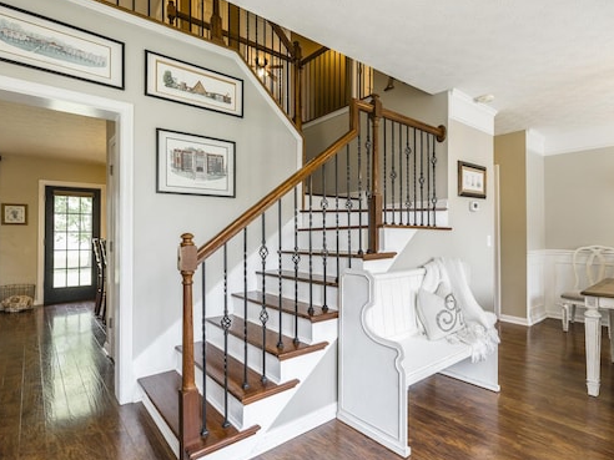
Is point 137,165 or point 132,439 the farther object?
point 137,165

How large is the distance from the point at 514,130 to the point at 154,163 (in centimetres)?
423

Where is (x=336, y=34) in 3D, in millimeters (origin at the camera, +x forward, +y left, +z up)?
(2420, -200, 1302)

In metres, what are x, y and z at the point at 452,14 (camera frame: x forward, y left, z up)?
(2.14, -0.87, 1.29)

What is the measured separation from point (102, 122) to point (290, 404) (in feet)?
13.0

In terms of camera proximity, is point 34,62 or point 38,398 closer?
point 34,62

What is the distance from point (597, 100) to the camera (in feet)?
11.4

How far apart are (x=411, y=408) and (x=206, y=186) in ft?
7.21

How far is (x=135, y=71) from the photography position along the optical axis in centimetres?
258

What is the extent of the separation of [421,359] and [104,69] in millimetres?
2745

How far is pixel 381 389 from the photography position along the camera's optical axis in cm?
201

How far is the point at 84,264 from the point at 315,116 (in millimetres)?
4948

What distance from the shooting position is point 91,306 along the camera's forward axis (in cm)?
610

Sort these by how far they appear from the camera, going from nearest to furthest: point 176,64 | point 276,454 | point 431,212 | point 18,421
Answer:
point 276,454, point 18,421, point 176,64, point 431,212

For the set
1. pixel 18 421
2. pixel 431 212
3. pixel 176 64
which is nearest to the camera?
pixel 18 421

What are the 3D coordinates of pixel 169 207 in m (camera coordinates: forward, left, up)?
(2.73, 1.01, 0.16)

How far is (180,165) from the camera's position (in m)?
2.76

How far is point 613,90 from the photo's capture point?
126 inches

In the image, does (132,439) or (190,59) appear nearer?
(132,439)

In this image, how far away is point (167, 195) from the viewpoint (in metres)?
2.73

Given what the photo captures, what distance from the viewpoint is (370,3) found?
2067 millimetres

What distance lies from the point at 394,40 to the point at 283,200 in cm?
160

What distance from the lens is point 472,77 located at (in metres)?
2.99
